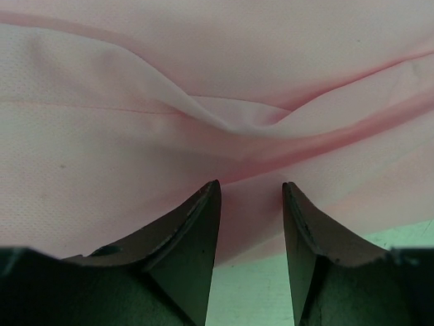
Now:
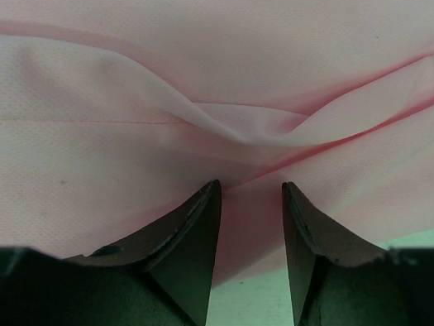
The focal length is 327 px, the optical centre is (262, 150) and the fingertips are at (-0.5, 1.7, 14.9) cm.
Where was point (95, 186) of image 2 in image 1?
[93, 171]
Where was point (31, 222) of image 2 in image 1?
[30, 204]
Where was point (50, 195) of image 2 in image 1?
[49, 178]
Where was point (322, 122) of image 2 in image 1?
[307, 118]
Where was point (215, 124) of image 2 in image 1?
[206, 114]
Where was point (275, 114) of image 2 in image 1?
[262, 108]
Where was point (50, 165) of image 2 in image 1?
[51, 149]
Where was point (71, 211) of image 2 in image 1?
[70, 194]
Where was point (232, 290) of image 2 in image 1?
[224, 273]
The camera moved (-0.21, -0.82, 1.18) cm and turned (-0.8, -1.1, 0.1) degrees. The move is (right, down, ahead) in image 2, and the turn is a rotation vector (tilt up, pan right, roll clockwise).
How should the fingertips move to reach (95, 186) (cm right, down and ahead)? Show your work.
Same point in image 1: (93, 171)
Lens distortion: small
Without the rotation = (93, 171) rotated by (0.8, 1.1, -0.1) degrees = (101, 167)
Disparity in y = 167 - 186 = -19 px
Pixels from centre = 167 - 150 = 17 px
Depth = (focal length · move down - pixels from centre · move ahead) / disparity = (327 · (-0.82) - 17 · 1.18) / (-19) = (-268.14 - 20.06) / (-19) = -288.2 / (-19) = 15.2 cm
Right of the camera = (x - centre x) · depth / focal length = (95 - 262) · 15.2 / 327 = -7.8 cm
Down from the camera = (y - centre y) · depth / focal length = (186 - 150) · 15.2 / 327 = 1.7 cm
Offset = (right, down, depth) - fingertips = (-7.8, 1.7, 15.2) - (-0.5, 1.7, 14.9) = (-7.3, 0.0, 0.3) cm
Would the fingertips close on that exact spot? no
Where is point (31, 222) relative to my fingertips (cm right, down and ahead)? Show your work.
Same point in image 1: (30, 204)
Lens distortion: small
Without the rotation = (30, 204) rotated by (0.8, 1.1, -0.1) degrees = (40, 199)
Disparity in y = 199 - 222 = -23 px
Pixels from centre = 199 - 150 = 49 px
Depth = (focal length · move down - pixels from centre · move ahead) / disparity = (327 · (-0.82) - 49 · 1.18) / (-23) = (-268.14 - 57.82) / (-23) = -325.96 / (-23) = 14.2 cm
Right of the camera ≈ -10.2 cm
Down from the camera ≈ 3.2 cm
Offset = (right, down, depth) - fingertips = (-10.2, 3.2, 14.2) - (-0.5, 1.7, 14.9) = (-9.7, 1.5, -0.7) cm
Would the fingertips close on that exact spot? no
